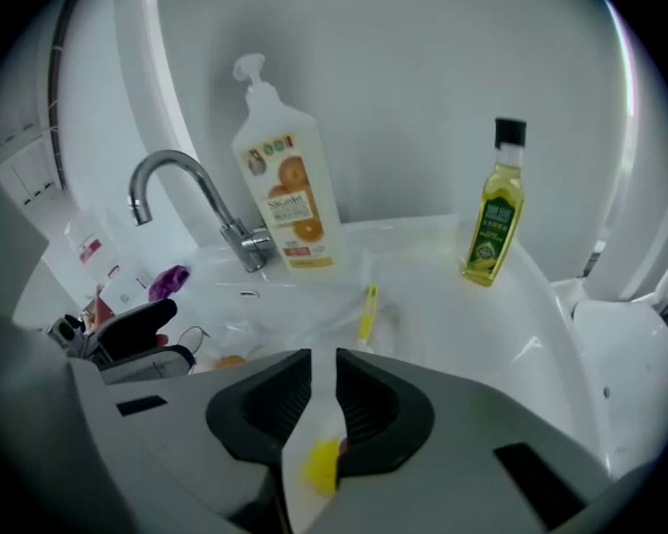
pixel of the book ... Not in view.
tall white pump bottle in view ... Yes.
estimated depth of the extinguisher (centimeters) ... Not in the image.
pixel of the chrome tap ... column 210, row 191
